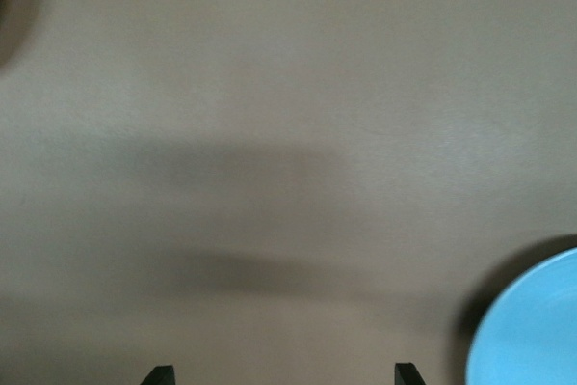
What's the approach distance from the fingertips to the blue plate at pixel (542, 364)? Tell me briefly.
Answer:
Approximately 4.7 inches.
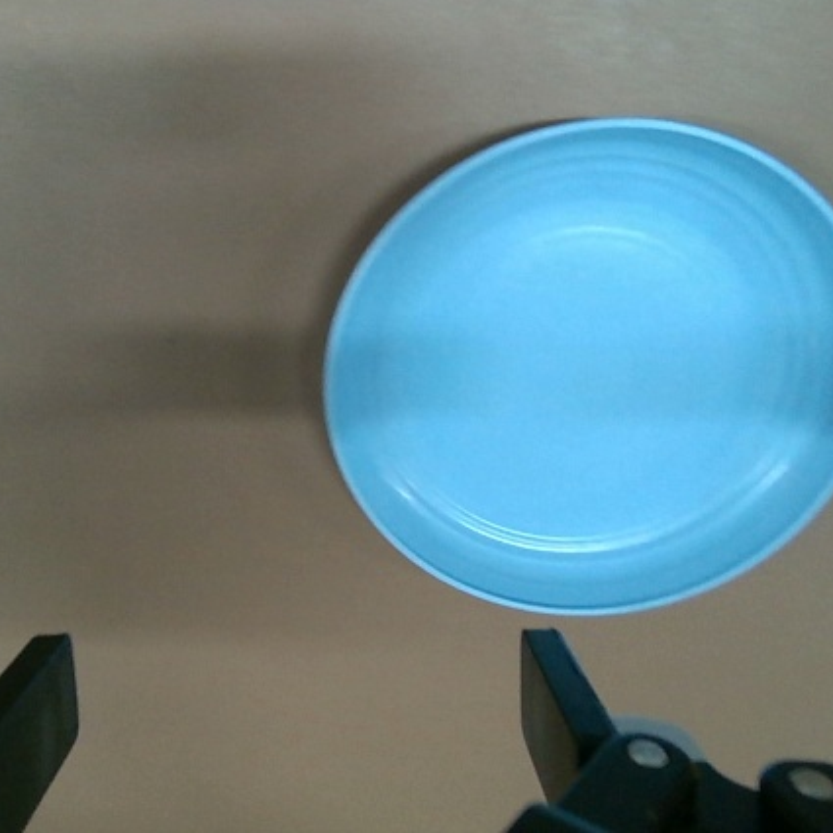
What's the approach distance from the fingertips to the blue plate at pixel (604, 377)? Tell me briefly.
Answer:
Approximately 5.3 inches.
